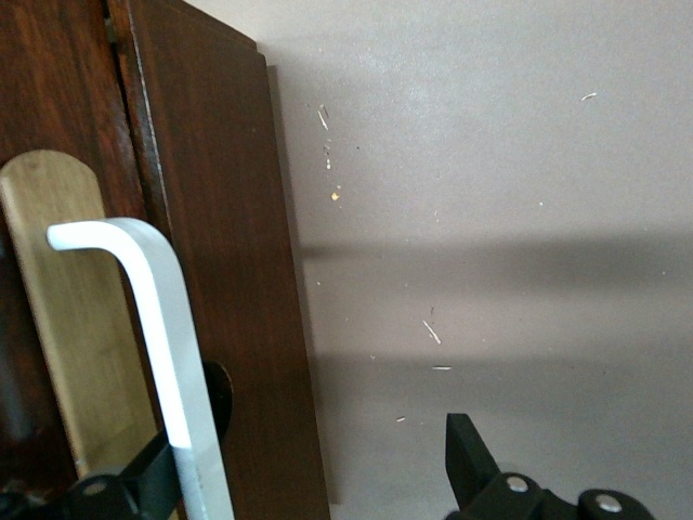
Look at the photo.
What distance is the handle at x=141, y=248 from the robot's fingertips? 9.5 cm
